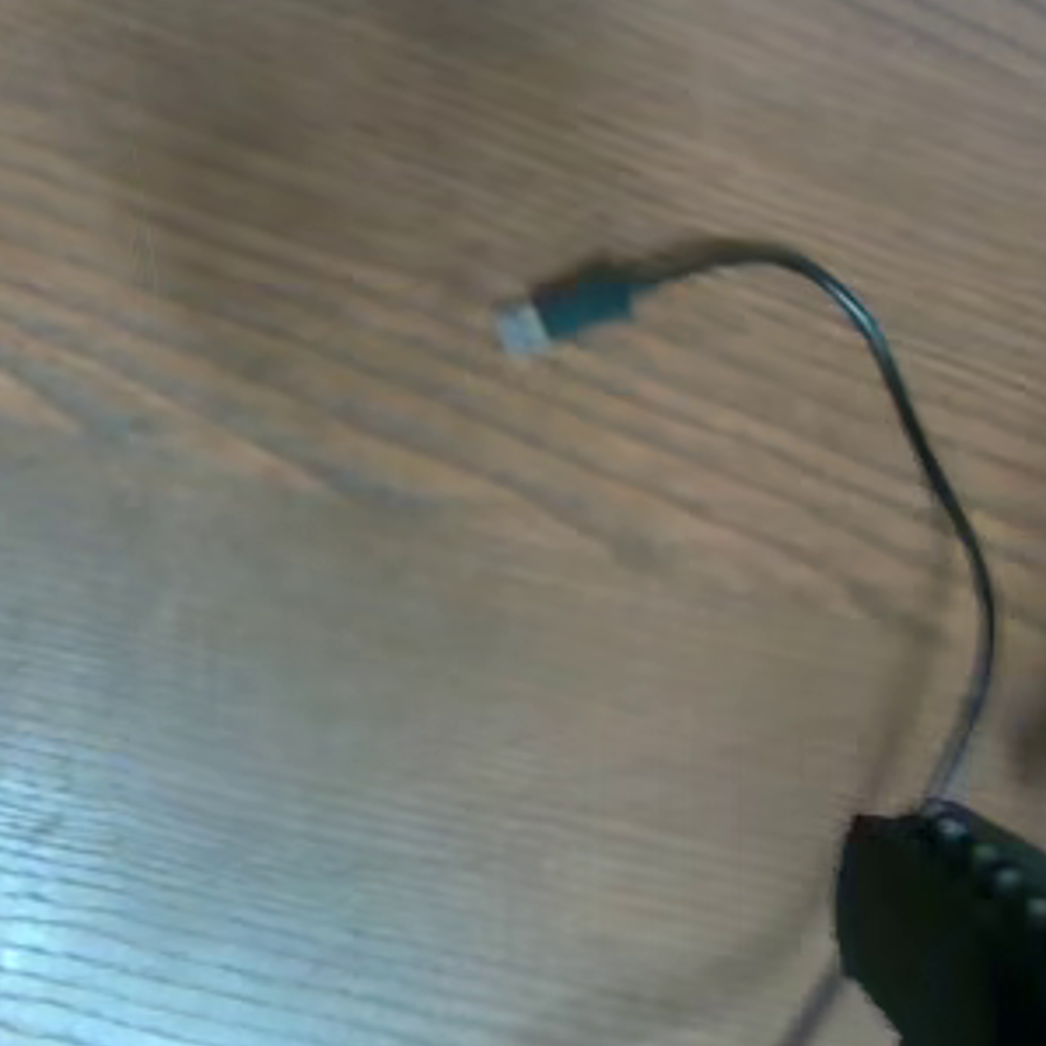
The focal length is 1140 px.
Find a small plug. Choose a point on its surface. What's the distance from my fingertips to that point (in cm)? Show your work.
Where the fingertips would meet: pixel (351, 869), depth ~ 9.5 cm
Small plug: pixel (575, 302), depth ~ 34.7 cm
Forward = object depth - fingertip depth = 34.7 - 9.5 = 25.2 cm
Right of the fingertips ~ 6.6 cm
Down from the fingertips ~ -8.4 cm
Total distance = sqrt(forward**2 + right**2 + down**2) = sqrt(25.2**2 + 6.6**2 + (-8.4)**2) = 27.4 cm
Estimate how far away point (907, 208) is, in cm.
37.0
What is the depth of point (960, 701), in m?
0.36
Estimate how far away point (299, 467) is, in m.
0.33
